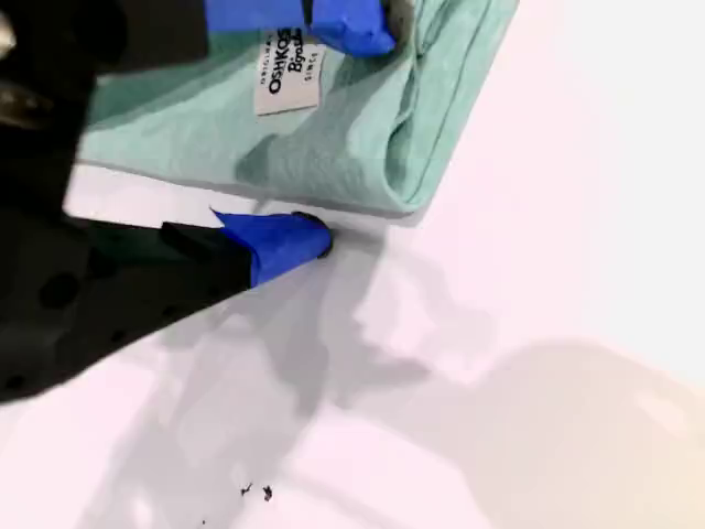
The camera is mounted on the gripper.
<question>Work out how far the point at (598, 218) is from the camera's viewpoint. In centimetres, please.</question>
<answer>9.5 centimetres.</answer>
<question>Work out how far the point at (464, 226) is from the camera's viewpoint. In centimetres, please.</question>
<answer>10.6 centimetres.</answer>
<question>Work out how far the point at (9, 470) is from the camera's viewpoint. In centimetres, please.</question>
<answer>18.6 centimetres.</answer>
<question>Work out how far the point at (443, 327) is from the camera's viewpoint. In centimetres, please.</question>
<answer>10.6 centimetres.</answer>
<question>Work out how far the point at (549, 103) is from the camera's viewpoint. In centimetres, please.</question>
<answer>10.1 centimetres.</answer>
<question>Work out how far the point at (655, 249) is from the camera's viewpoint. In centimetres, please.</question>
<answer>9.0 centimetres.</answer>
